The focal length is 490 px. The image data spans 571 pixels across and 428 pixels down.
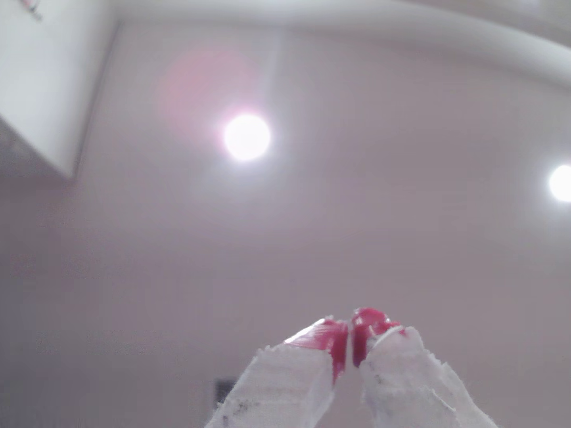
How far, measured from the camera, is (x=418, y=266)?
111.9 centimetres

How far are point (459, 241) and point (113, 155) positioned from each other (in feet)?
2.85

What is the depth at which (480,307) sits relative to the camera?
1.11 metres

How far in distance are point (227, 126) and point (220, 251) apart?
29.8 cm

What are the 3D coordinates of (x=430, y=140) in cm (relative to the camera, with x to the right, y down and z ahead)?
(36.1, -18.7, 117.3)

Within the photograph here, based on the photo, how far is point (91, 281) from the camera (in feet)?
3.52

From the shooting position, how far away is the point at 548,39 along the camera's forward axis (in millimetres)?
1072

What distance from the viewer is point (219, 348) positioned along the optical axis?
3.496 ft

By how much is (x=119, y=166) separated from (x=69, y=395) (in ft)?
1.93

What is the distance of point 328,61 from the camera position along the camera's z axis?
1.19 meters

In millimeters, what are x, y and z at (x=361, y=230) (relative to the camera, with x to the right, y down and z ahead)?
(176, 38, 1125)

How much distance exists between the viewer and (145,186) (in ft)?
3.66

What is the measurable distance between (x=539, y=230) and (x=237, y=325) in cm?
81.1

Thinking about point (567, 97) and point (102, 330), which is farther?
point (567, 97)

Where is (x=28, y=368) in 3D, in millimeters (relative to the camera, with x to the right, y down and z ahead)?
(-668, 391, 1023)

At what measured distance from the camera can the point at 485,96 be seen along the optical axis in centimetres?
120.8

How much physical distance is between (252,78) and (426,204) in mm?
525

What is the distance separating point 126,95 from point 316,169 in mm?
517

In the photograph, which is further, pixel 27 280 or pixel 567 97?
pixel 567 97

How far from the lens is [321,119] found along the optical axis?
1.17m
